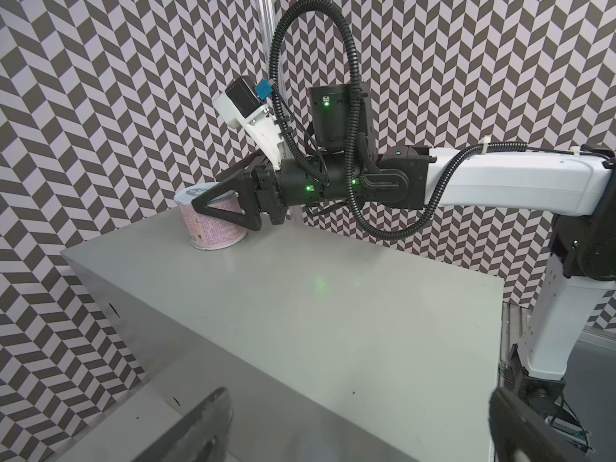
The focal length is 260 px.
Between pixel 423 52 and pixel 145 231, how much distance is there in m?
0.656

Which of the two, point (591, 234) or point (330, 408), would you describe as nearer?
point (330, 408)

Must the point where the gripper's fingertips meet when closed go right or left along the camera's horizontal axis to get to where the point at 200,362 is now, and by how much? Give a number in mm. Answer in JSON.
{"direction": "left", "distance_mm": 131}

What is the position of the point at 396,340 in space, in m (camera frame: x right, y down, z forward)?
(0.080, 0.092, 0.213)

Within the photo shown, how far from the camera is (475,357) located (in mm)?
186

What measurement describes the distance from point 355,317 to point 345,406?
0.082 meters

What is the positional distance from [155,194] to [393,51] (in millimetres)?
621

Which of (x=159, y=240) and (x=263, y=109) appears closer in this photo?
(x=263, y=109)

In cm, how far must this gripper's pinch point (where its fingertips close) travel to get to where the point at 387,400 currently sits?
10.8

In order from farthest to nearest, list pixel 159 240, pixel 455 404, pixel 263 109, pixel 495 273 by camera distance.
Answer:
pixel 495 273, pixel 159 240, pixel 263 109, pixel 455 404

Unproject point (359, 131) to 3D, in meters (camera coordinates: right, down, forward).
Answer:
(0.063, -0.105, 0.297)

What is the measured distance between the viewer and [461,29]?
1.735 feet

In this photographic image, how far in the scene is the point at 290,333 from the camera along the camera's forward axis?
0.238 m

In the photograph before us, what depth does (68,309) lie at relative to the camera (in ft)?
1.764

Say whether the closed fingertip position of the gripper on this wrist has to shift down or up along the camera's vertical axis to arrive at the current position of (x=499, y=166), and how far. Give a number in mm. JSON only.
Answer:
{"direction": "up", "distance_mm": 124}

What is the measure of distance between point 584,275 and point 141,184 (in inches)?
28.88

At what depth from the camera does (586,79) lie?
0.436 meters

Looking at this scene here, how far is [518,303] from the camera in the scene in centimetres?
66.6

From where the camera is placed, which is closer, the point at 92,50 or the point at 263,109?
the point at 263,109

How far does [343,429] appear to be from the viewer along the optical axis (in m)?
0.176

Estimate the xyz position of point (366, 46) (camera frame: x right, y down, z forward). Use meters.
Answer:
(0.153, -0.422, 0.650)

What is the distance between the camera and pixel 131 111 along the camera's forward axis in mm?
564

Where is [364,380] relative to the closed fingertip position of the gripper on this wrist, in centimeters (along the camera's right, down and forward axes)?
(2.8, 5.0, 9.9)

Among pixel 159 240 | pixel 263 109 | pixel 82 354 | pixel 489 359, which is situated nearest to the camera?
pixel 489 359

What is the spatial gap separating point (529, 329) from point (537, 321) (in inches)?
1.09

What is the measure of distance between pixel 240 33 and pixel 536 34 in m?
0.662

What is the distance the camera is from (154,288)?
31.8cm
